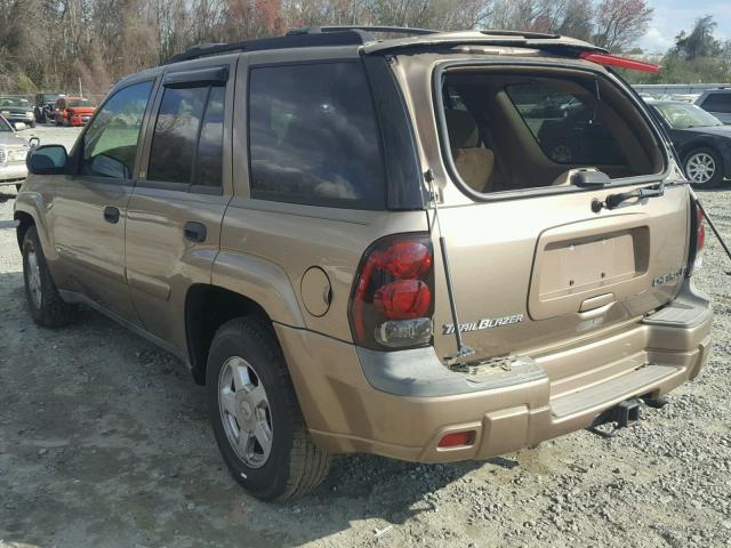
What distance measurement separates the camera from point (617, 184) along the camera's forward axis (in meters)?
2.99

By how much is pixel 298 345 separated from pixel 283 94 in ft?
3.56

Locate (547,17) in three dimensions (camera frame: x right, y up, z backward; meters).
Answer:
(13.86, 19.51, -52.66)

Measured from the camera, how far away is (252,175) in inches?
118

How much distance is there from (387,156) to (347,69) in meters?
0.45

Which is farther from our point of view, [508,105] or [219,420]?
[508,105]

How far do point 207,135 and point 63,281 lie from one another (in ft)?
7.36

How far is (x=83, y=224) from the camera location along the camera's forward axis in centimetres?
438

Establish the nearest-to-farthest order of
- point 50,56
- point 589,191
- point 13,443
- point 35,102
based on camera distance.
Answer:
point 589,191 < point 13,443 < point 35,102 < point 50,56

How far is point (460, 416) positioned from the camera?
7.85 feet

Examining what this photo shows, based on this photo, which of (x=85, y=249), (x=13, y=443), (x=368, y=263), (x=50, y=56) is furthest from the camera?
(x=50, y=56)

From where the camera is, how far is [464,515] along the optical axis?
3053 mm

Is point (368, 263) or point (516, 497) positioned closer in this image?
point (368, 263)

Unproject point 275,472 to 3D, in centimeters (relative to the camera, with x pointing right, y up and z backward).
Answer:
(-38, -85, -296)

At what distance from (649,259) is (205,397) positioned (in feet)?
8.72

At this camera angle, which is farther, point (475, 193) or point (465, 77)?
point (465, 77)

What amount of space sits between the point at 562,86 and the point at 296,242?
1746 mm

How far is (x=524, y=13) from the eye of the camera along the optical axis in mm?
52344

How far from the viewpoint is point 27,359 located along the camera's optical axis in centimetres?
484

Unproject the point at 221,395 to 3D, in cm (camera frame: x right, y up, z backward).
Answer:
(-68, -57, -327)

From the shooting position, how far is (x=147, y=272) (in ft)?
12.1

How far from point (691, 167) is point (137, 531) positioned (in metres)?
12.4

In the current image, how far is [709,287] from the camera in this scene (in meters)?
6.45
